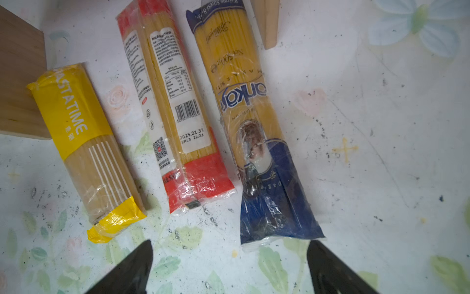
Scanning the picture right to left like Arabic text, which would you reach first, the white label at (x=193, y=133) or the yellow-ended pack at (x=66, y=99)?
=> The white label.
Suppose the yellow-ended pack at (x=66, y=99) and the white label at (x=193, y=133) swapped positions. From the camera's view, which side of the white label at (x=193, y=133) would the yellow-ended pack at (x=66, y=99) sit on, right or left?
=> Right.
